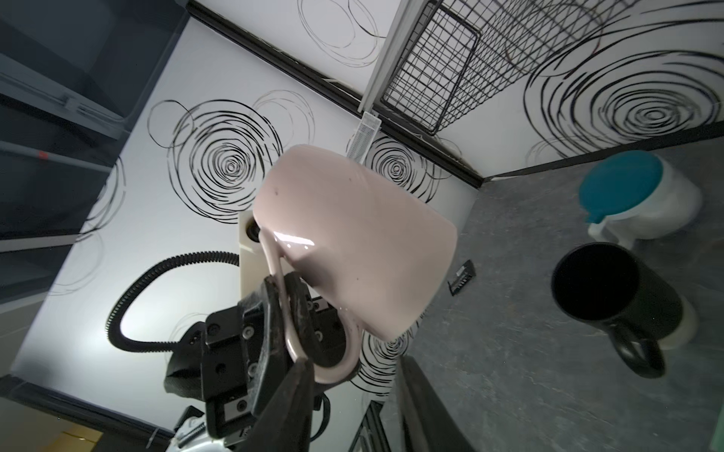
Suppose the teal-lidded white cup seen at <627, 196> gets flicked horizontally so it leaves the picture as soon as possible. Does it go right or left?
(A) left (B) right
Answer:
B
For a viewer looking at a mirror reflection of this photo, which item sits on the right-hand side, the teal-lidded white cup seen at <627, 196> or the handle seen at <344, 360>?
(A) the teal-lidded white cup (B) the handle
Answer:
B
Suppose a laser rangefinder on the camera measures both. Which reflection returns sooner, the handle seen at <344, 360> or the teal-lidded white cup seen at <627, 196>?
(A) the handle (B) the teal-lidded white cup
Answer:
A
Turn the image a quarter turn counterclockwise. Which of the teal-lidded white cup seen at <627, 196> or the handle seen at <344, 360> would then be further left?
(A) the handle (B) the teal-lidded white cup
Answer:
B
